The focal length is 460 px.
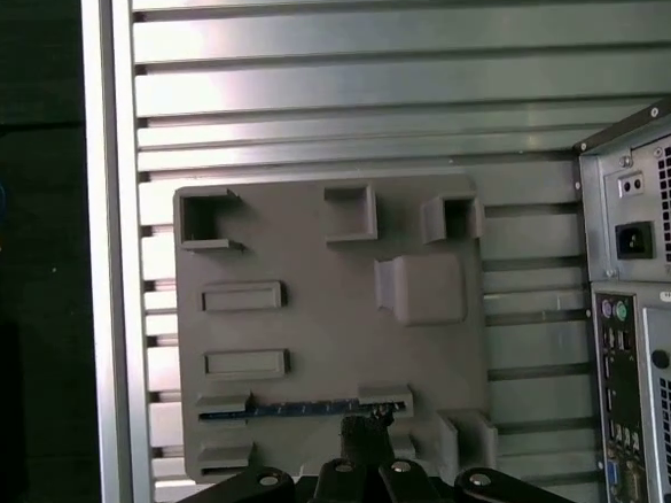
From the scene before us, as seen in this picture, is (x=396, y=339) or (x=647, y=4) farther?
(x=647, y=4)

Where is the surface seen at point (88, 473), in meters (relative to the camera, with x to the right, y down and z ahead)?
(-0.617, 0.555, 1.116)

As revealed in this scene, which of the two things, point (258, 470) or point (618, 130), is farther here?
point (618, 130)

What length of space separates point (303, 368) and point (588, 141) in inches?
10.00

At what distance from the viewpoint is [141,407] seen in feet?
1.056

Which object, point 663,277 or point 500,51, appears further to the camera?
point 500,51

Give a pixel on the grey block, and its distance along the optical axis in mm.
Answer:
(314, 331), 320 mm

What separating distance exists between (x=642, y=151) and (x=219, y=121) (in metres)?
0.284

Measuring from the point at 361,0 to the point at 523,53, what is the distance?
127 mm

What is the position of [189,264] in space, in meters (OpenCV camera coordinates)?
(-0.103, 0.009, 0.321)

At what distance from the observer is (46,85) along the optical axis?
1.178 metres

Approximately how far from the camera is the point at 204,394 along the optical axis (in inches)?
12.44

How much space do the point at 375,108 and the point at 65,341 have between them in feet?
3.672

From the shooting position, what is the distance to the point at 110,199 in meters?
0.330

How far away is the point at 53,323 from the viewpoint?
44.75 inches

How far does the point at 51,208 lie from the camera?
1155mm

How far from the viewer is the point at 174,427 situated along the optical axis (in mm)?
322

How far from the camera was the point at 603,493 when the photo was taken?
0.325 m
